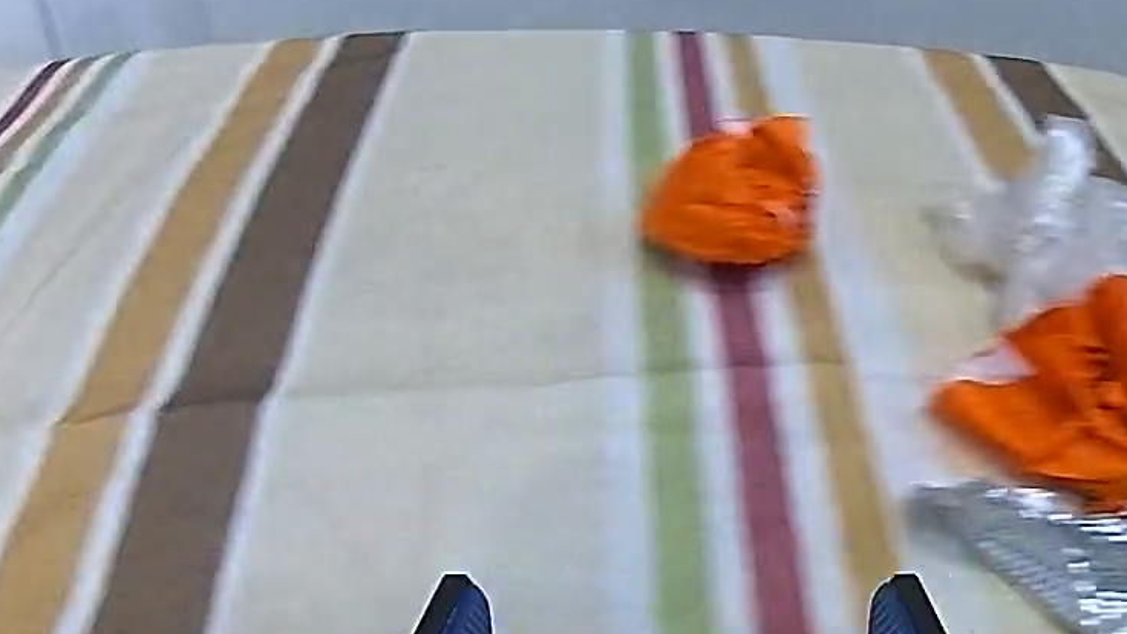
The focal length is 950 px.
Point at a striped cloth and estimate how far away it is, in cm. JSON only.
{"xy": [71, 417], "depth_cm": 21.5}
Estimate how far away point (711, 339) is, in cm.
24.9
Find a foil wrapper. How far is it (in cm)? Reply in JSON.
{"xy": [1126, 582], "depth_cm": 18.2}
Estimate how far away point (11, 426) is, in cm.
21.0
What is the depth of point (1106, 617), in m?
0.183
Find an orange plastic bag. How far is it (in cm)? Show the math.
Pixel: (735, 195)
Edges: (650, 191), (813, 191)
Size in the image = 813 − 650 = 163 px
True size ≈ 4.6 cm
Depth = focal length × true size / size in the image = 950 × 4.6 / 163 = 26.8 cm
